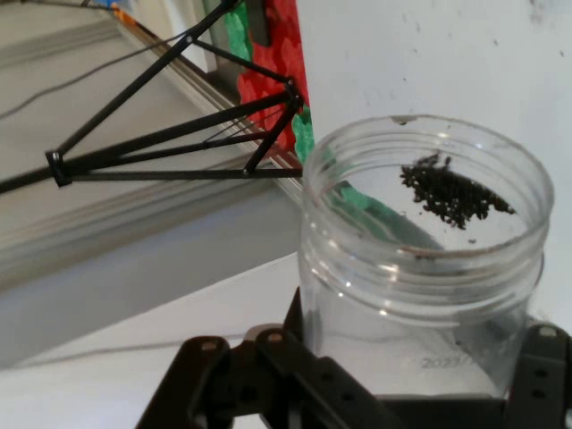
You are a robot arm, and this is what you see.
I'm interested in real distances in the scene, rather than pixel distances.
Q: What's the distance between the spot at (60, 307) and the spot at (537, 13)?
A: The distance is about 873 mm.
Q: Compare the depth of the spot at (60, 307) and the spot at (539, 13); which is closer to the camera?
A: The spot at (539, 13), by the look of it.
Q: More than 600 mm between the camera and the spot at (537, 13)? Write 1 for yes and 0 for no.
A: 0
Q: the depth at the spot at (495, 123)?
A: About 496 mm from the camera.
